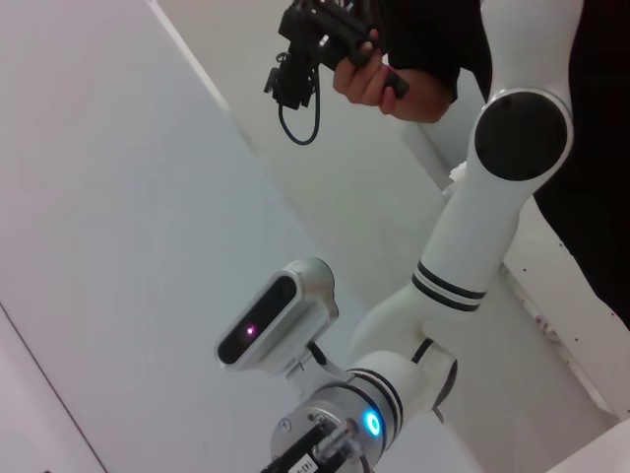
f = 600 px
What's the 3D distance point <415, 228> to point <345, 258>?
From point <415, 228> to point <345, 258> it is 0.8ft.

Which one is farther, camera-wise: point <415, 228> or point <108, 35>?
Of point <415, 228> and point <108, 35>, the one farther from the camera is point <415, 228>.

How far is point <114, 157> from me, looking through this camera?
The distance from the camera to point <114, 157> is 2.5ft.

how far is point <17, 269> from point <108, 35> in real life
Going straight from point <108, 35> to point <17, 269> covers 1.0ft.

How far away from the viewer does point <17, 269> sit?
Point <17, 269> lies at roughly 2.5ft from the camera.

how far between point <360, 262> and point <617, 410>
The distance separating point <360, 262> and point <617, 410> is roughly 3.0ft.

